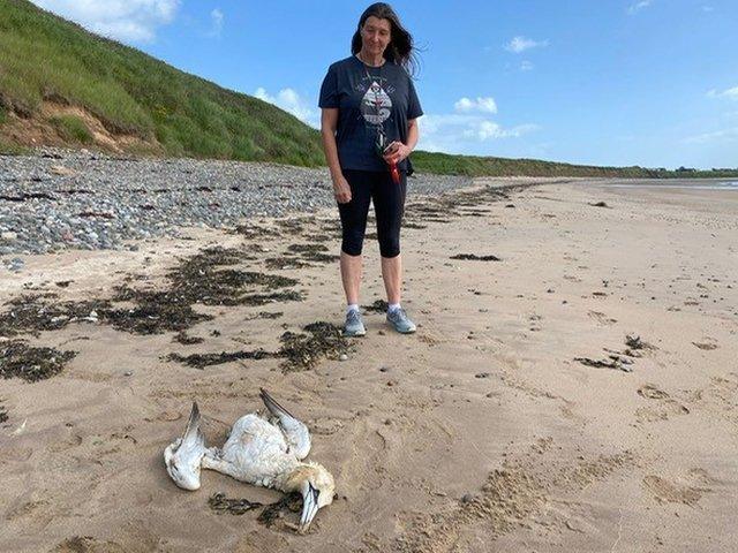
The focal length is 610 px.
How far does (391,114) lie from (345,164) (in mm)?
459

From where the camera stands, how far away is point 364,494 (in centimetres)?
237

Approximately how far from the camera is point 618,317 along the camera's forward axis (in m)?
4.84

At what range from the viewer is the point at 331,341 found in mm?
3977

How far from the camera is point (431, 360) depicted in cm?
374

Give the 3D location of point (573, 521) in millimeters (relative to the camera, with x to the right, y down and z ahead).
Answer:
(762, 912, 2252)

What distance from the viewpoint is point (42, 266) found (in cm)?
556

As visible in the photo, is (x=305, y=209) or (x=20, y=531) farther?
(x=305, y=209)

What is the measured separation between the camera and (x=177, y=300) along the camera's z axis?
16.1ft

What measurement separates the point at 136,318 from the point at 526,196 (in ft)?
70.0

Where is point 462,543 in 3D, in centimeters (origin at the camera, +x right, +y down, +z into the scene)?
(33, 93, 212)

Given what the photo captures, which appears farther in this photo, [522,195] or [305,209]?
[522,195]

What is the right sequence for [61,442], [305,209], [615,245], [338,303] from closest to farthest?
[61,442] < [338,303] < [615,245] < [305,209]

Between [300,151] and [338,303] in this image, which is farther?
[300,151]

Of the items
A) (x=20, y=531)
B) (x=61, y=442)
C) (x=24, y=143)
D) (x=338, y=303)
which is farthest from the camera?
(x=24, y=143)

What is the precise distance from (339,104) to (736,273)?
214 inches

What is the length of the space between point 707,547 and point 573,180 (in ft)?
211

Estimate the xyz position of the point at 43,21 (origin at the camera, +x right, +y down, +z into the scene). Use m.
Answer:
(-14.09, -11.05, 26.17)

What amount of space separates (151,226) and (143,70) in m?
25.1

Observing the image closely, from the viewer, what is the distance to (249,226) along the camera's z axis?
30.3 ft

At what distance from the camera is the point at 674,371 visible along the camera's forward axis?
3703 mm

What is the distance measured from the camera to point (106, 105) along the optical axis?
72.9ft

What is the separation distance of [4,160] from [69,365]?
1220 cm
